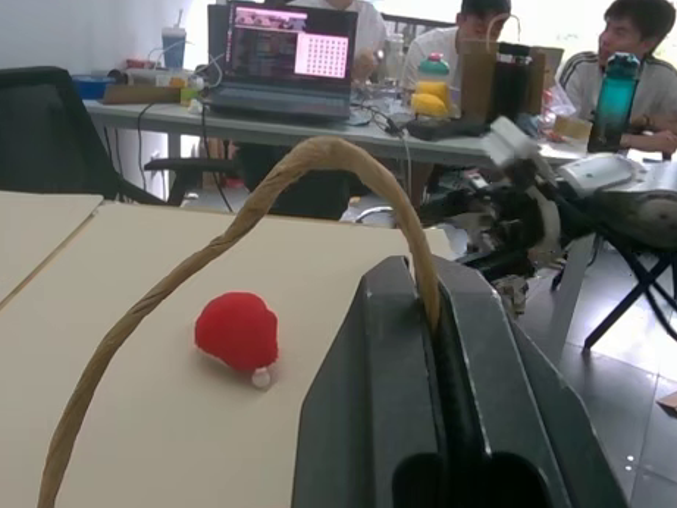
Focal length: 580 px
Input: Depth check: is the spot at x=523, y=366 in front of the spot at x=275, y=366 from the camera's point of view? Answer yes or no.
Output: yes
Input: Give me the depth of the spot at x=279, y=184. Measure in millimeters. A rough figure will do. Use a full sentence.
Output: The z-distance from the camera to the spot at x=279, y=184 is 86 mm.
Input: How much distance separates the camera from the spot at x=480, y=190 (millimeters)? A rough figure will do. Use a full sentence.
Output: The spot at x=480, y=190 lies at roughly 438 mm from the camera.
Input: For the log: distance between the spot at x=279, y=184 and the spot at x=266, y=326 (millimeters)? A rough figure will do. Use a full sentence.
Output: Measured in 3D, the distance from the spot at x=279, y=184 to the spot at x=266, y=326 is 363 mm.
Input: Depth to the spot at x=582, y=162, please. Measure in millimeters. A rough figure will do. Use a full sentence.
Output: By my estimate, the spot at x=582, y=162 is 445 mm from the camera.
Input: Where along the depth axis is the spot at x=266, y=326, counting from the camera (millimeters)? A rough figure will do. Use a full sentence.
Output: The camera sees the spot at x=266, y=326 at a depth of 441 mm.
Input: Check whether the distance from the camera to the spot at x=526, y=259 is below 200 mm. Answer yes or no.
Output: no
